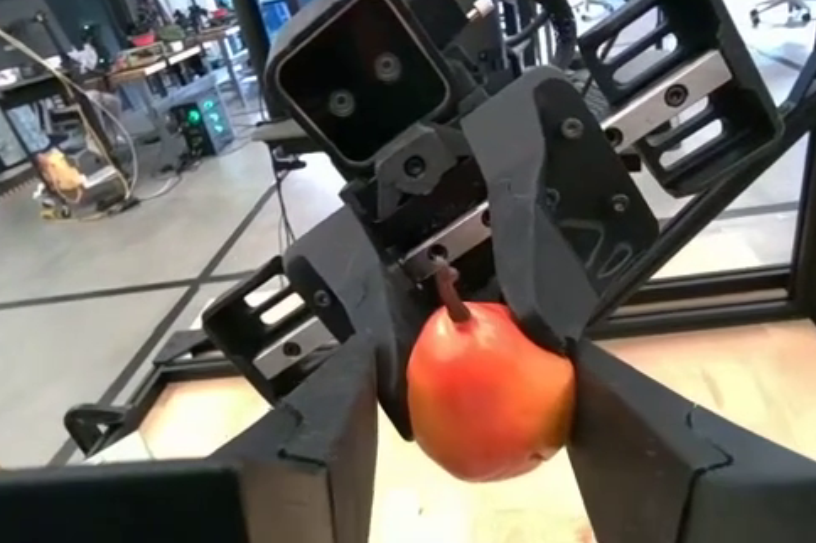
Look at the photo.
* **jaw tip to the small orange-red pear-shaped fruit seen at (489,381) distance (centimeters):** 2
